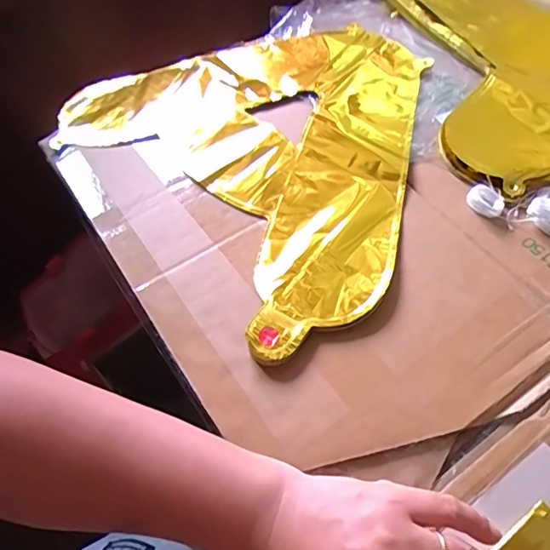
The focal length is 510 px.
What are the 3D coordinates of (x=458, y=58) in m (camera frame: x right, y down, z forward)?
(0.205, -0.242, 0.572)

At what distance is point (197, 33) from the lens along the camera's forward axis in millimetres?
1000

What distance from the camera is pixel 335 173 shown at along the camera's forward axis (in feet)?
1.54

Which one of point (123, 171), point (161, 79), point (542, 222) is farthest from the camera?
point (161, 79)

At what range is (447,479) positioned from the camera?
0.32m

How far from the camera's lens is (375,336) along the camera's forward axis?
37.5cm

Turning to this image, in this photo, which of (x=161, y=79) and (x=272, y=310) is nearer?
(x=272, y=310)

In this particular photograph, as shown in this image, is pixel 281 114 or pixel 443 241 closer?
pixel 443 241

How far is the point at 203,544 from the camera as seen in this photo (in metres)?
0.27

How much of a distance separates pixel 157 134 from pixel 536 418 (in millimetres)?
428

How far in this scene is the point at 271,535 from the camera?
0.26m

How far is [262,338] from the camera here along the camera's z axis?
36.7cm

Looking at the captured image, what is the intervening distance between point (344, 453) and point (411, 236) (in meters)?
0.19

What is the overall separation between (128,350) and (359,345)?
57.6 cm

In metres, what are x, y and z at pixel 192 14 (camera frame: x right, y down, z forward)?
(-0.156, -0.494, 0.972)

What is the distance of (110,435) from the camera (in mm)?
268

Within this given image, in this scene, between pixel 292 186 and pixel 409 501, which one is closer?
pixel 409 501

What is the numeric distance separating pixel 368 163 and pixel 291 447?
0.27 metres

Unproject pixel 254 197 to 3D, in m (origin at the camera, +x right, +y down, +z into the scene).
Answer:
(-0.018, -0.070, 0.466)

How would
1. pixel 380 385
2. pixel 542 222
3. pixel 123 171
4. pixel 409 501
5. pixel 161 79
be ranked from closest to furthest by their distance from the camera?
pixel 409 501 < pixel 380 385 < pixel 542 222 < pixel 123 171 < pixel 161 79

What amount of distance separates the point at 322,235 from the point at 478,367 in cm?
15.6

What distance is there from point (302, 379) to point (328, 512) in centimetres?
11.3

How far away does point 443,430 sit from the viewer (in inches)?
13.15
